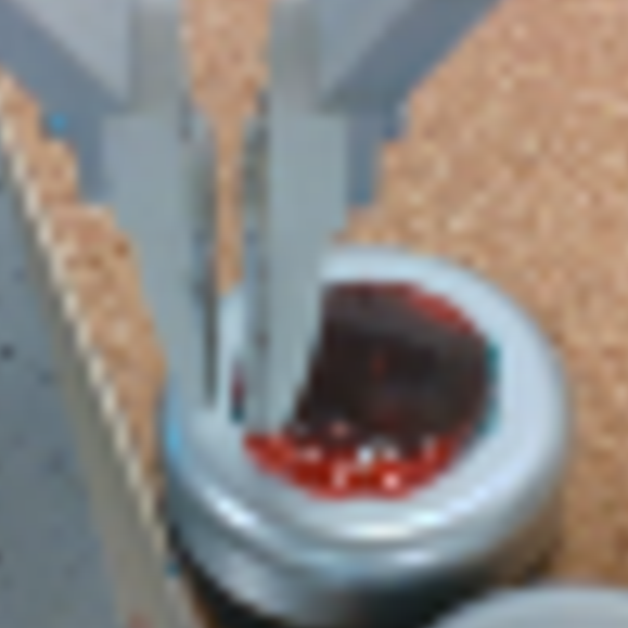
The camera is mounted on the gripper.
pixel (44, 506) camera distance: 147.0 cm
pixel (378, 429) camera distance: 21.0 cm
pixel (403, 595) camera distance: 20.6 cm
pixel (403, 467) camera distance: 20.7 cm
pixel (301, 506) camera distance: 20.7 cm
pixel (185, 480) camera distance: 21.6 cm
